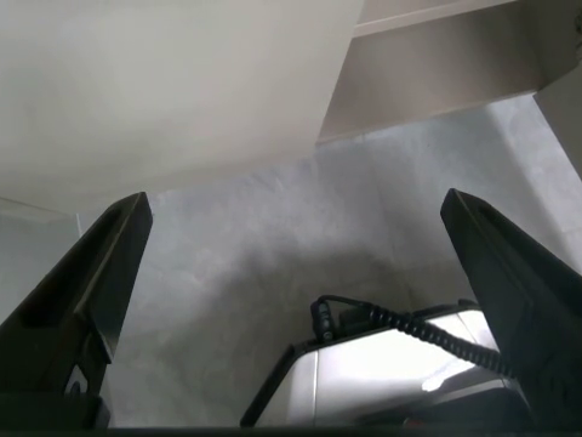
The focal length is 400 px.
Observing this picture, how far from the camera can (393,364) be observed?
18.54 inches

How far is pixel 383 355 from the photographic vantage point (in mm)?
469

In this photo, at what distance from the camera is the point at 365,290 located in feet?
2.331

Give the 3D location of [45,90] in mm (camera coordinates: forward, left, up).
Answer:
(257, 165, 86)

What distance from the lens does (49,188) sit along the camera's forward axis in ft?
1.473

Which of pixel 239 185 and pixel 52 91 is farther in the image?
pixel 239 185

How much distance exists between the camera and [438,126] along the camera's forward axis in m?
0.748

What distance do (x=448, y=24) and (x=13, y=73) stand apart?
0.606m

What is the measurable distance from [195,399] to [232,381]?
7.1 centimetres

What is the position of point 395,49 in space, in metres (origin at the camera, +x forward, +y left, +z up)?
(0.613, -0.158, 0.257)

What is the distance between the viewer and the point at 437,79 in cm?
61.8

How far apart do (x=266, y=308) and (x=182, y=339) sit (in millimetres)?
156

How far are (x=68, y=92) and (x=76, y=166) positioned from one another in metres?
0.157

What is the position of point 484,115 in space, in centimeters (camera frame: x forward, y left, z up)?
(75.3, -35.7, 19.0)

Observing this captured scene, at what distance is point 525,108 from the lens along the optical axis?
0.758 metres

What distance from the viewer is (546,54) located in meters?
0.603

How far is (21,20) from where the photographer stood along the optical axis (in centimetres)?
19.4

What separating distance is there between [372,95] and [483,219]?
0.533 metres

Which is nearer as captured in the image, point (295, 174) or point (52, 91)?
point (52, 91)

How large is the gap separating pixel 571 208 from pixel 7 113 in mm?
856

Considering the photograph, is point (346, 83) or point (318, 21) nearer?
point (318, 21)
